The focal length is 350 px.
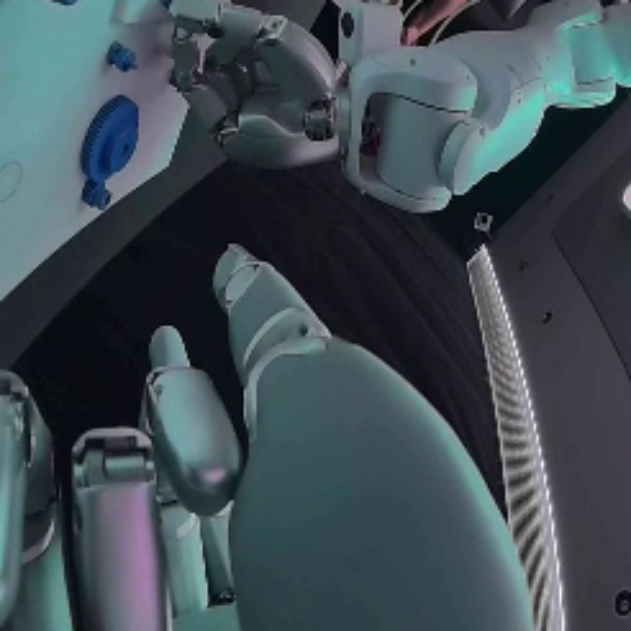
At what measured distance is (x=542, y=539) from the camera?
3.848 feet

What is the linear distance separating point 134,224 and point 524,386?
1.989 m

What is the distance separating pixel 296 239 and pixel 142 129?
0.919 metres

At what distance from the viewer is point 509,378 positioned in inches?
74.17

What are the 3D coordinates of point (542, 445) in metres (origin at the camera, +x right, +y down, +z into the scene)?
(1.118, 0.444, 1.456)

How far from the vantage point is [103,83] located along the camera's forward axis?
0.204 meters

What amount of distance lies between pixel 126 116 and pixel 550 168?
3437mm

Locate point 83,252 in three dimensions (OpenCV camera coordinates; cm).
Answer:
(-24.3, -6.4, 31.9)

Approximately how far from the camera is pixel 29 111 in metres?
0.148

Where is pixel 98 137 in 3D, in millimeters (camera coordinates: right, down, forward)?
(-154, -114, 217)

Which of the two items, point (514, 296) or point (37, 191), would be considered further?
point (514, 296)

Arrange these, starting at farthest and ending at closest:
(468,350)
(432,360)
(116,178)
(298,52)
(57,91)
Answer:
(468,350)
(432,360)
(116,178)
(298,52)
(57,91)

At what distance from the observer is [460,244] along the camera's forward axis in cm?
300.6

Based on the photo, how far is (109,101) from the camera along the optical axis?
0.725 feet

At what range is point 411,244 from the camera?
2.121 metres

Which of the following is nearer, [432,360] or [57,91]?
[57,91]

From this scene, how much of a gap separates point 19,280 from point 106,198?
9.3 cm

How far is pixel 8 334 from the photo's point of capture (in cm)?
23.5

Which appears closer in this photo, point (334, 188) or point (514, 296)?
point (334, 188)

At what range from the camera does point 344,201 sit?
1.711 meters

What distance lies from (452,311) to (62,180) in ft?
6.917

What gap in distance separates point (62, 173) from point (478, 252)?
3276mm

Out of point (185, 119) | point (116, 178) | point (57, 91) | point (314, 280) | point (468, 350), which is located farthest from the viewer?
point (468, 350)
